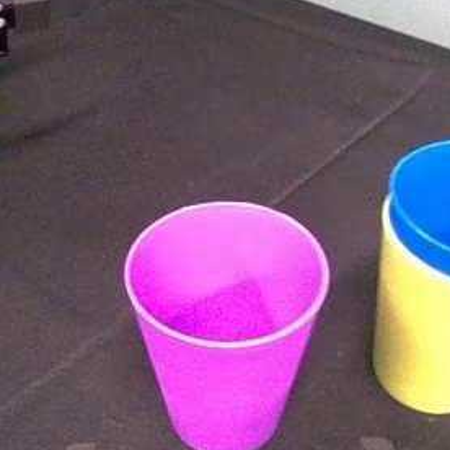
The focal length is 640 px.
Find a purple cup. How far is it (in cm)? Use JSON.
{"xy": [225, 277], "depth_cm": 24.6}
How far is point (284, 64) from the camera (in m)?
0.463
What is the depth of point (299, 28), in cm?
50.3
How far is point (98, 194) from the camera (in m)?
0.362
